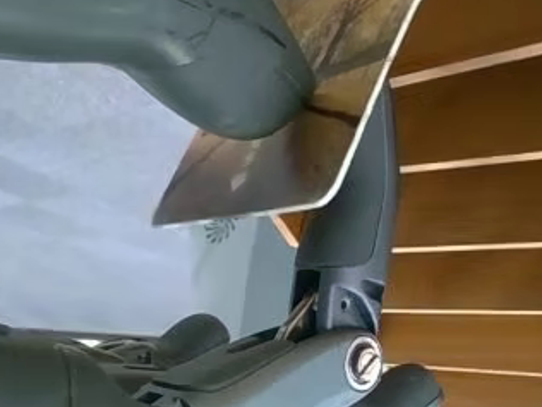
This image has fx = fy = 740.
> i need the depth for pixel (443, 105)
0.179m.
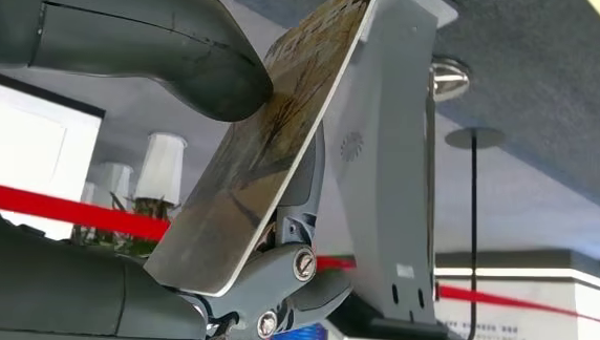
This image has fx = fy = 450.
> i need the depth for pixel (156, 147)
2.737m.
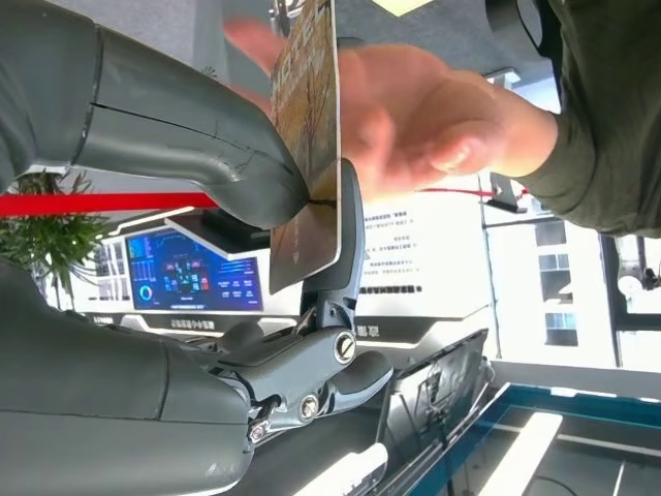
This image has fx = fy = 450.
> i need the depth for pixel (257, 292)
6.713m.
